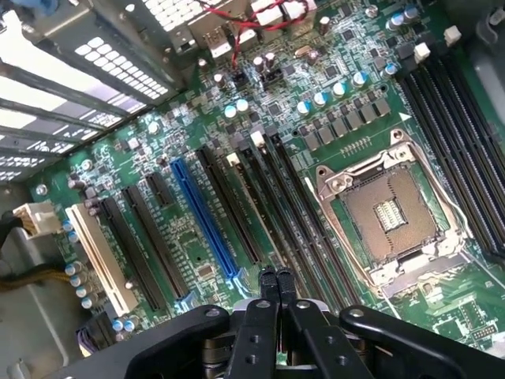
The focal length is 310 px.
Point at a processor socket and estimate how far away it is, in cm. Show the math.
Position in the image: (387, 207)
Edge pixels: (371, 176), (409, 253)
Apparent size = √((409 - 371)² + (253 - 176)²) = 86 px
Physical size ≈ 5.8 cm
Depth = focal length × physical size / apparent size = 310 × 5.8 / 86 = 20.9 cm
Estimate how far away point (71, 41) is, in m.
0.122
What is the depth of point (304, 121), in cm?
21.4
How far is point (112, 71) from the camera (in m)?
0.155
